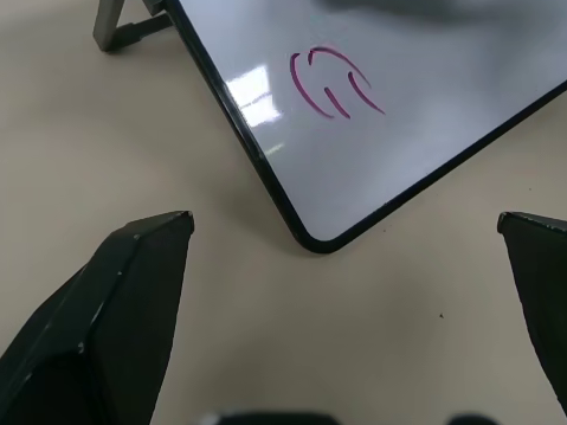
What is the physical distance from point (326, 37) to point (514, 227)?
10.4 centimetres

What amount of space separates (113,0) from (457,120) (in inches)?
5.49

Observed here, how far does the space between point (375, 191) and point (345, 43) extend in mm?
57

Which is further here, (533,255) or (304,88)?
(304,88)

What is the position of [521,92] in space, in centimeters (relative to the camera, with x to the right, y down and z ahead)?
(10.5, -5.3, 19.7)

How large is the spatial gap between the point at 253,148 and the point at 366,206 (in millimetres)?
47

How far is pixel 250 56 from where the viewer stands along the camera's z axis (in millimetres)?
161

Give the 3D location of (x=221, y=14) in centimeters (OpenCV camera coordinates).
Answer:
(-2.1, -6.8, 15.9)

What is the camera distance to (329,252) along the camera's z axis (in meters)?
0.167

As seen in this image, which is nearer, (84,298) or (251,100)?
(84,298)

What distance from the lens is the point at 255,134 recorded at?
16.0 centimetres

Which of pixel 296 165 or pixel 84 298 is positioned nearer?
pixel 84 298

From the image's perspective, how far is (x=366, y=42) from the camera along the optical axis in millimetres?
173

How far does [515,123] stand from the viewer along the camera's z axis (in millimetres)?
198

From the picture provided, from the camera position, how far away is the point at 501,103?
0.633ft

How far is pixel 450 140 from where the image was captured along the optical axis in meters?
0.184

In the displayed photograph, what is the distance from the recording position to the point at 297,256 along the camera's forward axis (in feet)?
0.559

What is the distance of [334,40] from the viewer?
169mm

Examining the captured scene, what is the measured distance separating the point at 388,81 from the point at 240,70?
2.26 inches

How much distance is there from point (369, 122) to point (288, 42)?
0.042 metres

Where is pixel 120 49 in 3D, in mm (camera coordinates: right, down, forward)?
(-70, -70, 201)
